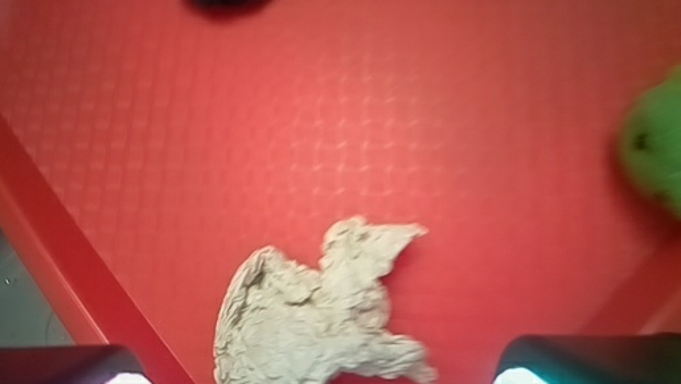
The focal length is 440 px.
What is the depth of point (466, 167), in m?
0.15
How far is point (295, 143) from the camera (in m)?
0.17
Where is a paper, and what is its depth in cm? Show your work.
Pixel: (298, 326)
Edges: (216, 375), (424, 358)
Span in the image = √((424 − 216)² + (375 − 358)²) = 209 px
Physical span ≈ 6.5 cm
Distance = focal length × physical span / span in the image = 440 × 6.5 / 209 = 13.7 cm
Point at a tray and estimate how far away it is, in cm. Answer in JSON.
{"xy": [439, 81], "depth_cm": 16.1}
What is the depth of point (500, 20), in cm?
16.1
